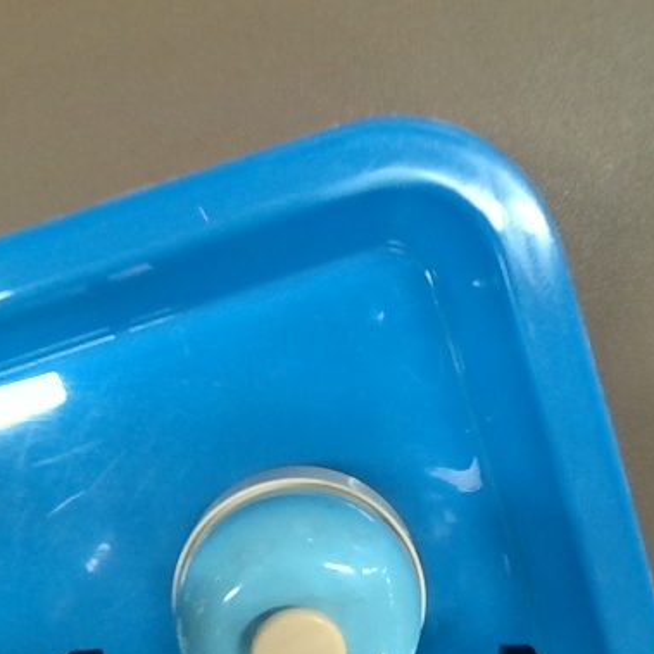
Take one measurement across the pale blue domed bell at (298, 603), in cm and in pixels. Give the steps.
Actual span ≈ 5.8 cm
Endpoints: (173, 603), (425, 603)
Span in the image = 425 - 173 = 252 px
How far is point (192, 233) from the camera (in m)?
0.133
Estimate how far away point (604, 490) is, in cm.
14.5
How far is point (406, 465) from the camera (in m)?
0.174
